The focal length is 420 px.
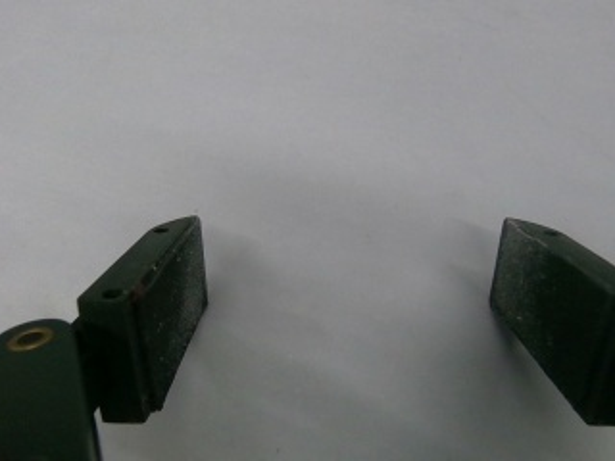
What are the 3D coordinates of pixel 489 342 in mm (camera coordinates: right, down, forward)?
(50, 31, 114)

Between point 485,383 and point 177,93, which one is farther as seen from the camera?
point 177,93

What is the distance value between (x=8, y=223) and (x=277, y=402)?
9.4 cm

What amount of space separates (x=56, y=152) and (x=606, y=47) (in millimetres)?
200

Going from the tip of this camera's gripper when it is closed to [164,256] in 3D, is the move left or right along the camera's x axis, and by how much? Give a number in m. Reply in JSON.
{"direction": "left", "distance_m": 0.037}

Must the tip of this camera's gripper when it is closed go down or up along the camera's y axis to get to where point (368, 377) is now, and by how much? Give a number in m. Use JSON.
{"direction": "down", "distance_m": 0.033}

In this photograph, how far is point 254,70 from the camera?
14.7cm

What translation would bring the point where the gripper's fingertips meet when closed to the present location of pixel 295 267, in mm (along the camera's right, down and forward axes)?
(-14, 4, 10)

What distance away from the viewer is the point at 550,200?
0.429ft

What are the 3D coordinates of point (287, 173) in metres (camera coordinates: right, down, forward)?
(-0.006, -0.018, 0.133)

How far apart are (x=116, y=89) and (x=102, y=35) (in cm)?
2.5

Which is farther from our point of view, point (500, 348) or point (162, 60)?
point (162, 60)

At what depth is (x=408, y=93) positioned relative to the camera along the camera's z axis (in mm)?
145

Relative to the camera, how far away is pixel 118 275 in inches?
2.72

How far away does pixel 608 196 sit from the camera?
131 mm

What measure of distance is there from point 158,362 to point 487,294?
88mm

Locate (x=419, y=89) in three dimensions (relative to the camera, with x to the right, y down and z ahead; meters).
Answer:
(0.040, -0.050, 0.145)

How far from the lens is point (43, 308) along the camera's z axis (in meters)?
0.115

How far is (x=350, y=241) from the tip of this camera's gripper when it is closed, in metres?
0.014

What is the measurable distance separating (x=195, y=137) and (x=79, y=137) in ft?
0.120

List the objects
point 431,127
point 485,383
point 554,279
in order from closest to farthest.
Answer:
point 554,279 < point 485,383 < point 431,127

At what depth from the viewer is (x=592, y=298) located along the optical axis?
0.067 m

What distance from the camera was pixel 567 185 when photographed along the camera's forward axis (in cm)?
13.3

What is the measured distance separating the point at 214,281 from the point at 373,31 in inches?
4.26

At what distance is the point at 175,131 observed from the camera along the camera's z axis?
13.7 centimetres

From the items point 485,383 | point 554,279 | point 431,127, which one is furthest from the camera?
point 431,127

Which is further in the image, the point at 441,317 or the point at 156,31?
the point at 156,31
